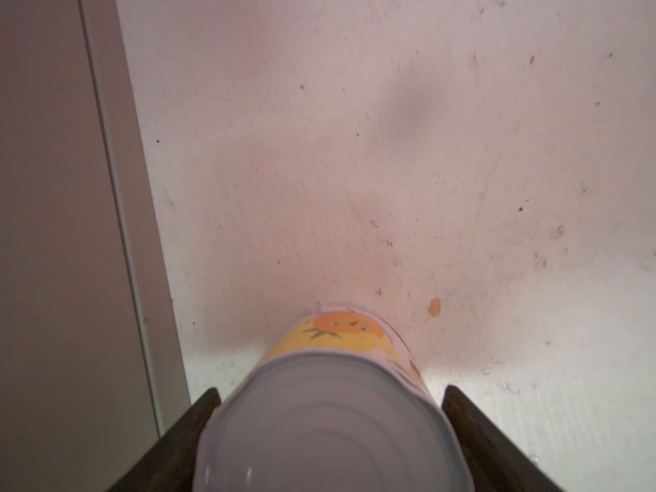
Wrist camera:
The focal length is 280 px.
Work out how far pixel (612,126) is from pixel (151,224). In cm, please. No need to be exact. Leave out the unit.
22
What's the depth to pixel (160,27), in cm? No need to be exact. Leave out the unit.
15
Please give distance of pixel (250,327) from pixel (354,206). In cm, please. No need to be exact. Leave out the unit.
8
